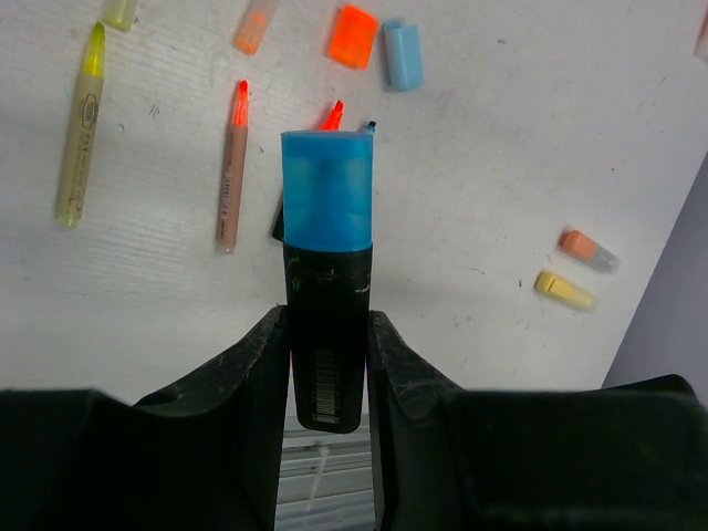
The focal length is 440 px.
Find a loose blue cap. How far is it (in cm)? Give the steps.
Location: (403, 54)
Opposite edges: (385, 57), (420, 53)
Span in pixels = sqrt((420 - 385)^2 + (57 - 53)^2) = 35 px
True span ≈ 2.4 cm
Distance from the camera = focal length * true span / span in pixels = 440 * 2.4 / 35 = 30.2 cm
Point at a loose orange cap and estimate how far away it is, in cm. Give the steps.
Location: (352, 35)
Opposite edges: (334, 31), (371, 42)
Span in pixels = sqrt((371 - 334)^2 + (42 - 31)^2) = 39 px
True span ≈ 2.5 cm
Distance from the camera = focal length * true span / span in pixels = 440 * 2.5 / 39 = 28.2 cm
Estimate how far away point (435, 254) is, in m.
0.384
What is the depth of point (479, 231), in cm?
40.2
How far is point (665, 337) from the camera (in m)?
0.616
